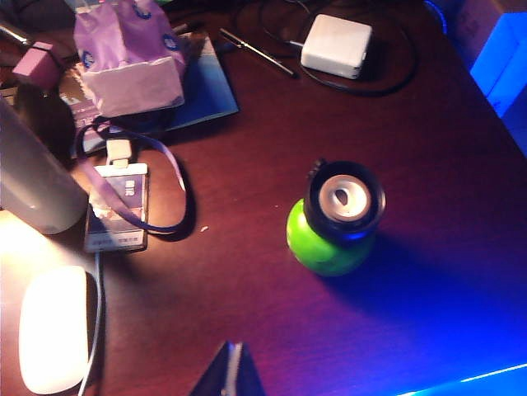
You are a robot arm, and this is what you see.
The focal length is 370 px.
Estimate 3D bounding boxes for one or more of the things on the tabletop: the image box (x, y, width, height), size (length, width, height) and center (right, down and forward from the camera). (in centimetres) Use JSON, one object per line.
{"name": "green bottle", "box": [287, 160, 98, 116], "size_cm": [7.3, 7.2, 11.6], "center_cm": [5.8, 3.1, 33.4]}

